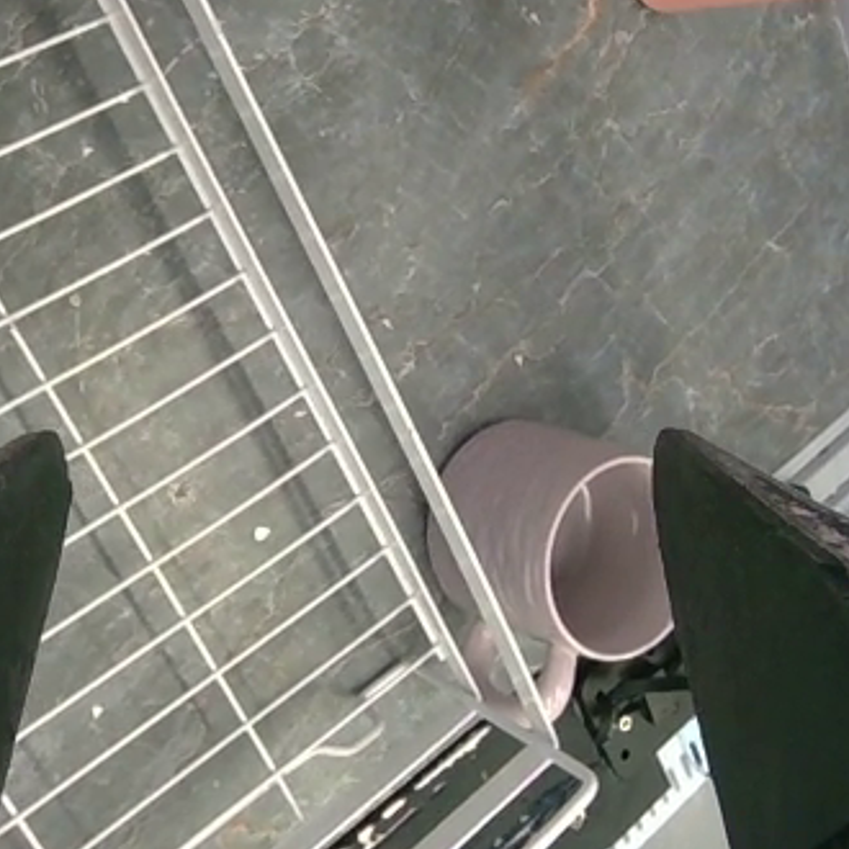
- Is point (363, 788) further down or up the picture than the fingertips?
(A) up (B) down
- B
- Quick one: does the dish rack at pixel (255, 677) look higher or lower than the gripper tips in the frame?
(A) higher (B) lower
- B
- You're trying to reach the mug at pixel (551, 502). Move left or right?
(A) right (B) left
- A
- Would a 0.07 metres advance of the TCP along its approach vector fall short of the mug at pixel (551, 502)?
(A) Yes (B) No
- A
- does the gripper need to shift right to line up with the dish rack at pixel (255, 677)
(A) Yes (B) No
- B
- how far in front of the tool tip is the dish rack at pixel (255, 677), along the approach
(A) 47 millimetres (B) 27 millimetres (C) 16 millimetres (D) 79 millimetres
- D
